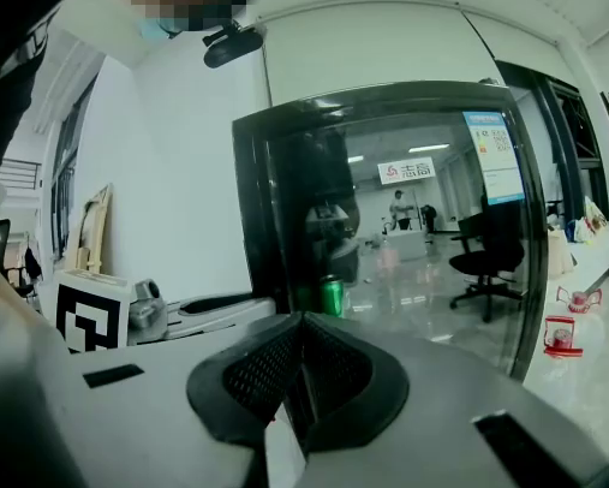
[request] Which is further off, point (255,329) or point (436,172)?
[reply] Point (436,172)
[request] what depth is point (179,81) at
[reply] 82.4 cm
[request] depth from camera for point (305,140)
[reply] 18.1 cm
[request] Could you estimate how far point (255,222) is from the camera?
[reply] 19.8 cm
